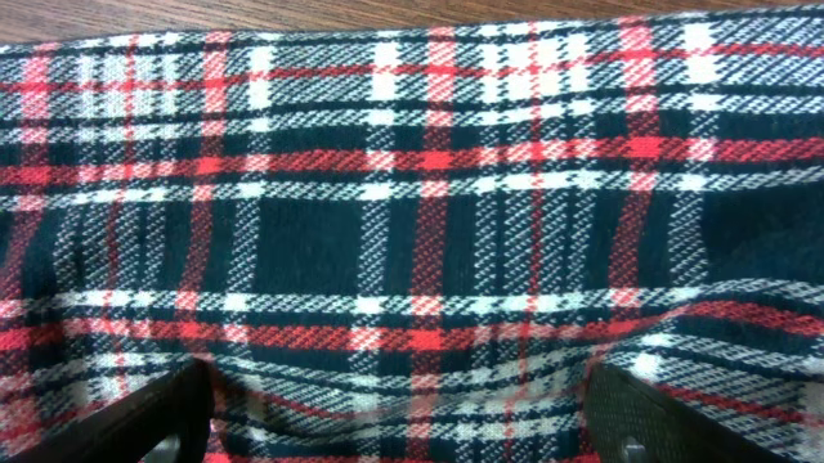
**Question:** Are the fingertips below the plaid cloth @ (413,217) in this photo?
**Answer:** yes

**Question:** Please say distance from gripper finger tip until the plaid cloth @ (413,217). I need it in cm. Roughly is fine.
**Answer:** 4 centimeters

